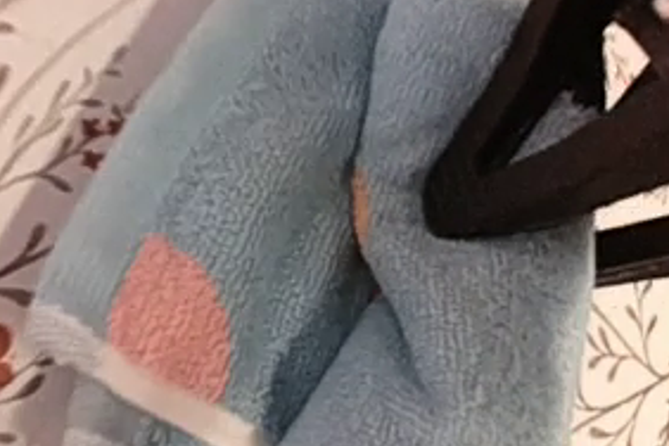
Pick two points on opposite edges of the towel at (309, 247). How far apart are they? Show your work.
Actual size ≈ 9.0 cm
Edges: (108, 162), (580, 362)
Size in pixels = √((580 - 108)² + (362 - 162)²) = 513 px
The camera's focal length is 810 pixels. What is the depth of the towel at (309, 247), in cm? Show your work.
Depth = focal length · actual size / size in pixels = 810 · 9.0 / 513 = 14.2 cm
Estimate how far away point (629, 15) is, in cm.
13.3
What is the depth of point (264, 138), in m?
0.151
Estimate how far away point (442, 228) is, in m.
0.147
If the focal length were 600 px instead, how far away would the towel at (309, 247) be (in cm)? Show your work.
Depth = focal length · actual size / size in pixels = 600 · 9.0 / 513 = 10.5 cm
